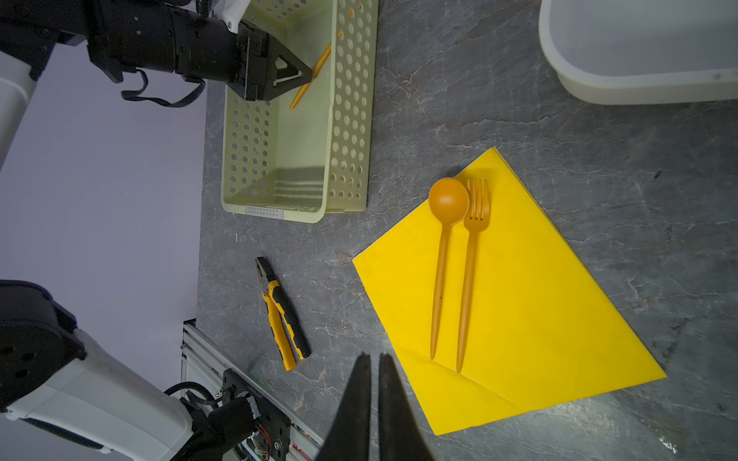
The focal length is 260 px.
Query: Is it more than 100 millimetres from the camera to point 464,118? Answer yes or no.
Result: Yes.
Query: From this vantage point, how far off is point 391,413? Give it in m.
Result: The z-distance from the camera to point 391,413 is 0.065 metres.
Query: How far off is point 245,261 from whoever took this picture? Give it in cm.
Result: The camera is separated from point 245,261 by 49.2 centimetres.
